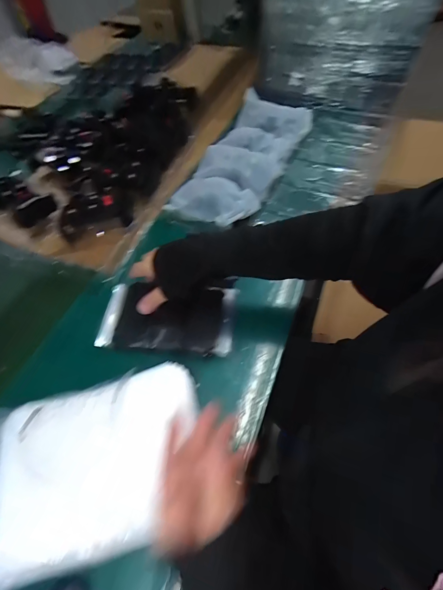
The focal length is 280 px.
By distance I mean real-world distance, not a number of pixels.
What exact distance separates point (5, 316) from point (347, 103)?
0.917m

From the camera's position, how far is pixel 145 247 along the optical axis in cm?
55.9

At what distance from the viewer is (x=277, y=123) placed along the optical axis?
640 millimetres

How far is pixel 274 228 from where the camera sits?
13.91 inches

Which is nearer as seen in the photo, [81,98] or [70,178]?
[70,178]

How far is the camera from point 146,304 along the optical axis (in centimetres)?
38.8

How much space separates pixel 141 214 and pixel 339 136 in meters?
0.508

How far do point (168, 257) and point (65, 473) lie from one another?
0.929ft

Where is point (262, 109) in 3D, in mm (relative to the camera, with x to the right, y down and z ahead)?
(94, -423, 647)

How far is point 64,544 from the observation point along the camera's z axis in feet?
0.897

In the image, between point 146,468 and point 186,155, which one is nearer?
point 146,468

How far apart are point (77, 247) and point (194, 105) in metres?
0.548

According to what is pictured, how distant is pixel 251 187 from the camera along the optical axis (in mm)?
557

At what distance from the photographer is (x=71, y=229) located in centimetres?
54.1

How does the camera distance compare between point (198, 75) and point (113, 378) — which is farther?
point (198, 75)

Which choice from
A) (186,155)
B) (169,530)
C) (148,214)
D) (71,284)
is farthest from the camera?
(186,155)

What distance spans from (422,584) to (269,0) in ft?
3.131

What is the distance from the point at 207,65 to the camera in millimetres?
1098

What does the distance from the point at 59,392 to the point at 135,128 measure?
617 mm

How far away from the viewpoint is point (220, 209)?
1.663ft

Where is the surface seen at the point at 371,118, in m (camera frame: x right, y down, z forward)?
(0.377, -0.442, 0.710)

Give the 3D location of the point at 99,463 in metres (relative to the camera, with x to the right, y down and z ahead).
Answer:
(-0.132, 0.183, 0.308)

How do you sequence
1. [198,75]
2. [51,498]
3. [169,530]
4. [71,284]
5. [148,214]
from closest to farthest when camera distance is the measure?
[169,530] → [51,498] → [71,284] → [148,214] → [198,75]
